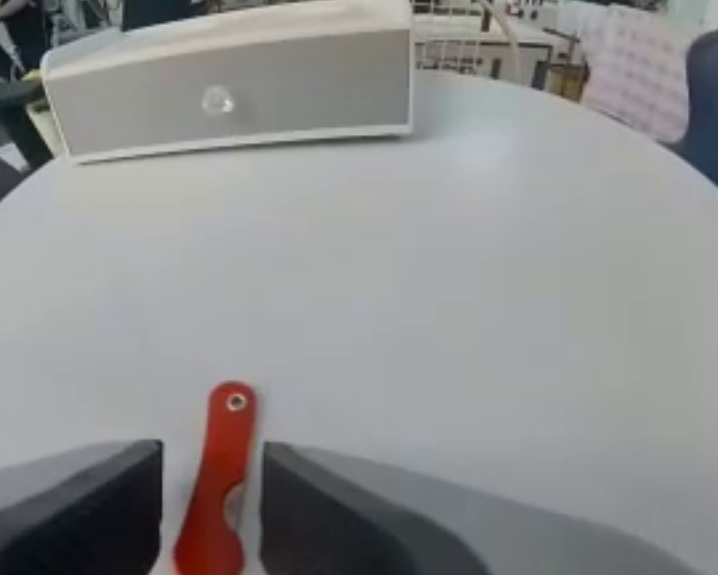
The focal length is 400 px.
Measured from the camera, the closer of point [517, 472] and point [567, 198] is point [517, 472].
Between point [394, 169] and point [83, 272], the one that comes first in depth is point [83, 272].
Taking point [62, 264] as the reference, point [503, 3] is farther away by 59 in.
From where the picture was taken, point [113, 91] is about 8 in away.
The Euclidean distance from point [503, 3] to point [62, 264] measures 84 in.
